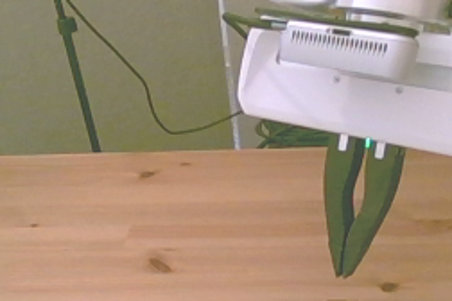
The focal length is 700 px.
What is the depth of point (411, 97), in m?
0.446
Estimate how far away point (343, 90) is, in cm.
46.7
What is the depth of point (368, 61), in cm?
46.1
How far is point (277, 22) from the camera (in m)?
0.481
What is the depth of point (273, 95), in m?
0.492
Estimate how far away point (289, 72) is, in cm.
48.5
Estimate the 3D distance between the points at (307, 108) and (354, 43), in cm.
5.3
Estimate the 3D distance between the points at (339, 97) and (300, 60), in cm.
4.0
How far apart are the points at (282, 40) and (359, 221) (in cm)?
13.7
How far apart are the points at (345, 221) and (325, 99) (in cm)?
8.4
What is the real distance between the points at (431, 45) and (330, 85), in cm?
7.2
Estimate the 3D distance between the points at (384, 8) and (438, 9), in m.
0.035
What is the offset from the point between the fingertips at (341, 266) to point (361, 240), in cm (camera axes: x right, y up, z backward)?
1.3, 1.8, 1.1
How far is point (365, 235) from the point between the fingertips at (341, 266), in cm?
2.8
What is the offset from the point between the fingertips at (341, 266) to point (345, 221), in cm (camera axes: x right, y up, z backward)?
0.2, 3.2, 1.6
